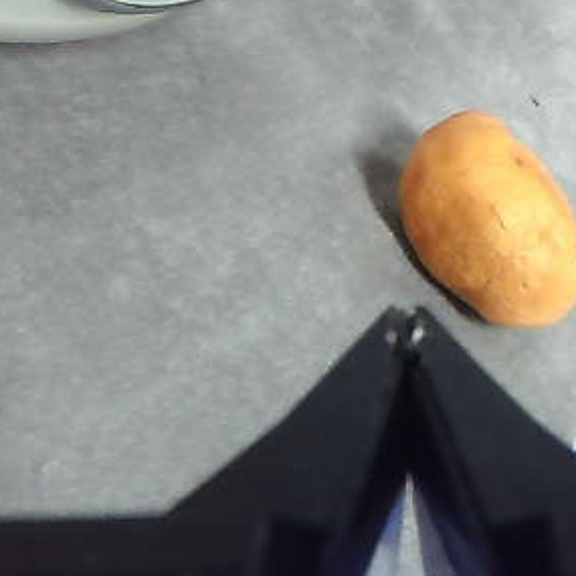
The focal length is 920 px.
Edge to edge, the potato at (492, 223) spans 6 centimetres.
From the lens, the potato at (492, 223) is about 35 centimetres away.
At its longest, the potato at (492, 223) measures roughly 9 centimetres.
